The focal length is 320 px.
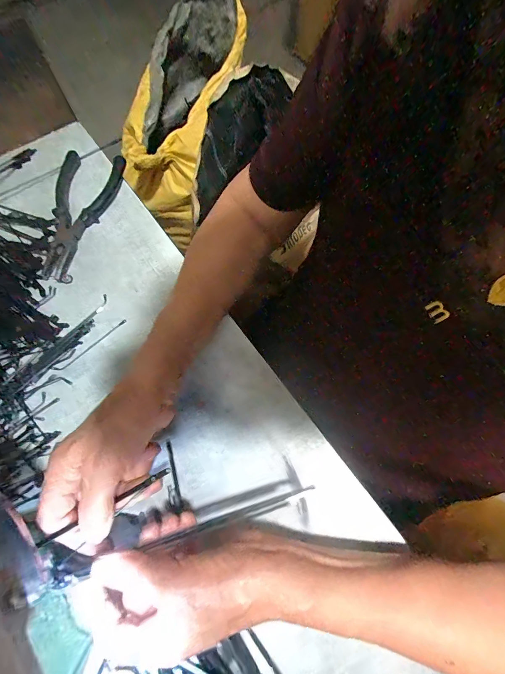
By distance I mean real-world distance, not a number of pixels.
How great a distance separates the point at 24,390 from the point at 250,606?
28.7 centimetres

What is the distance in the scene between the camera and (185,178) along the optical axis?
0.797m

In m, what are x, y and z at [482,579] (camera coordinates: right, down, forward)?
(0.151, 0.160, 0.212)

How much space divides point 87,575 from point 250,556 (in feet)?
0.370

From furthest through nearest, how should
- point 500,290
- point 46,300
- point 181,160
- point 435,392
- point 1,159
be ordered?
1. point 181,160
2. point 1,159
3. point 46,300
4. point 435,392
5. point 500,290

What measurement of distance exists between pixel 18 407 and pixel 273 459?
25.7 cm

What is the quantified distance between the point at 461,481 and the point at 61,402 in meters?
0.378

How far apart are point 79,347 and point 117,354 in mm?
43

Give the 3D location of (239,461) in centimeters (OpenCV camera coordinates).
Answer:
(-1.2, 11.7, 30.4)

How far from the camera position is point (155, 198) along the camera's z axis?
2.708 feet

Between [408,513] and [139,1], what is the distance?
0.855 m

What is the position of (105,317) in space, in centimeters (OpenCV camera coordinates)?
(-16.2, -2.1, 35.6)

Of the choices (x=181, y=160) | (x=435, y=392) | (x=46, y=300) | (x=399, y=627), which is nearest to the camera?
(x=399, y=627)

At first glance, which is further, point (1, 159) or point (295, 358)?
point (1, 159)

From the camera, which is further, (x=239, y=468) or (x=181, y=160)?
(x=181, y=160)

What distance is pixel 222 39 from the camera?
2.823 feet

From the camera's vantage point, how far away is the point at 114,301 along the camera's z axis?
0.366 metres

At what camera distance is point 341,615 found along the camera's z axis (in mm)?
193

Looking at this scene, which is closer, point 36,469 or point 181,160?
point 36,469

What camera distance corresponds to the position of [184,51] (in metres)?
0.795

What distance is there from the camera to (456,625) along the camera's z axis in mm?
194

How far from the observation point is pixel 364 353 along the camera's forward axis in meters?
0.319

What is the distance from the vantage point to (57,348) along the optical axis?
0.343 metres
